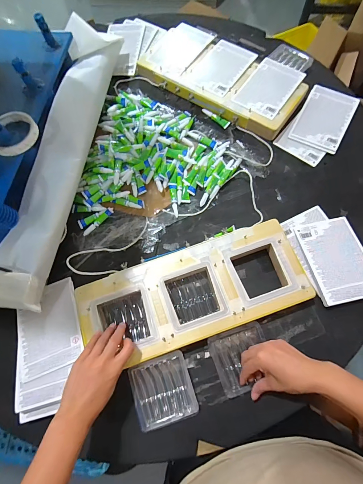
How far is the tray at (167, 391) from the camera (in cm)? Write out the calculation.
Edge pixels: (151, 359), (172, 424)
Physical size ≈ 12.0 cm
Apparent size = √((172 - 151)² + (424 - 359)²) = 68 px
Focal length ≈ 260 px
Distance from the camera = focal length · physical size / apparent size = 260 · 12.0 / 68 = 45.9 cm
